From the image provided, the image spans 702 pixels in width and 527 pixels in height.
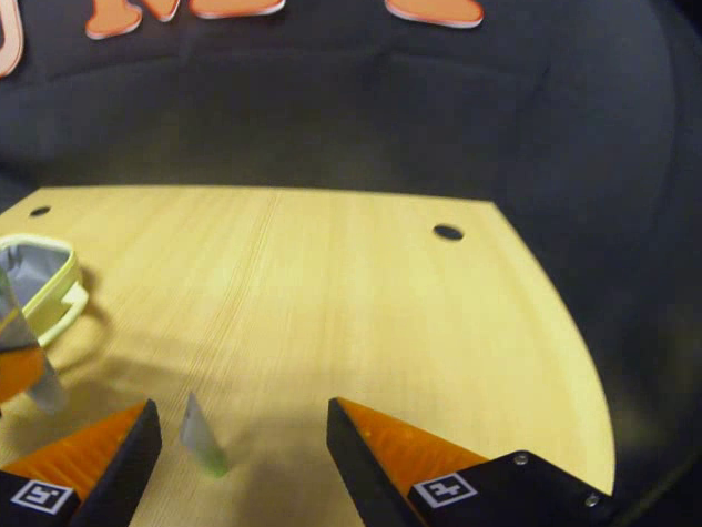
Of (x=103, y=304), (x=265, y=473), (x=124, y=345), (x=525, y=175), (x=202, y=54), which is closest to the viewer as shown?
(x=265, y=473)

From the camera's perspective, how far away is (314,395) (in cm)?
31.8

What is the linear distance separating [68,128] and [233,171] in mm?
370

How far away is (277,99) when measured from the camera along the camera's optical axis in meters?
0.513

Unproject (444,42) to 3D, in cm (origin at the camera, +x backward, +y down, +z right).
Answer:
(-44.5, -37.5, 18.3)

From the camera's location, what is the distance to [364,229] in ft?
1.886

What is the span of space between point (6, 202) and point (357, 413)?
973 millimetres

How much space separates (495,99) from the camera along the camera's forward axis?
51.7 centimetres

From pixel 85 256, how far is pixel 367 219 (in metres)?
0.469

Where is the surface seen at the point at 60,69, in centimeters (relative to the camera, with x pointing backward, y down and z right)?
(-39.0, -42.1, -49.2)

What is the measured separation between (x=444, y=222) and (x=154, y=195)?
557mm

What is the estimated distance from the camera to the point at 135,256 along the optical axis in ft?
1.466

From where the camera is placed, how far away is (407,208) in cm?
65.0

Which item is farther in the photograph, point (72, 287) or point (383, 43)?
point (383, 43)

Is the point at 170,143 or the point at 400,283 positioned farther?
the point at 170,143

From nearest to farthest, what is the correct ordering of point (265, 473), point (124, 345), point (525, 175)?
point (265, 473) → point (124, 345) → point (525, 175)

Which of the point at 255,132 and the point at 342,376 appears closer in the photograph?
the point at 342,376

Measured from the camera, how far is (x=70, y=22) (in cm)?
32.5

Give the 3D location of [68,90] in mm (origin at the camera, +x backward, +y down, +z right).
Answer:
(-429, -382, -495)

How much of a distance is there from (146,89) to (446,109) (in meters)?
0.515

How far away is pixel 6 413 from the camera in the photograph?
0.195m

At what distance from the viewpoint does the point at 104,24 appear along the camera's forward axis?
13.75 inches

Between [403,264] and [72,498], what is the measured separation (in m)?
0.485
